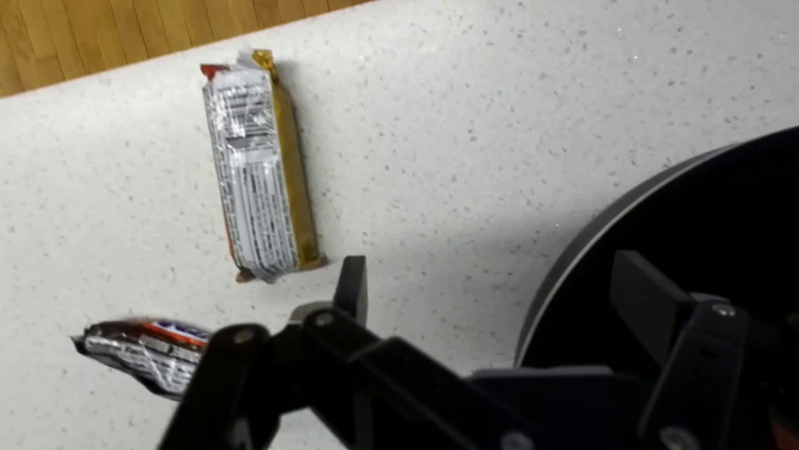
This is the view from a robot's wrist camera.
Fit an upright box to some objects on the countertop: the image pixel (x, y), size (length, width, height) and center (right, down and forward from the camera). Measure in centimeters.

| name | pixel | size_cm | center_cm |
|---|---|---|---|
| brown candy bar wrapper | [269, 226] | [11.5, 4.2, 2.7] | [-7.1, -2.9, 24.2] |

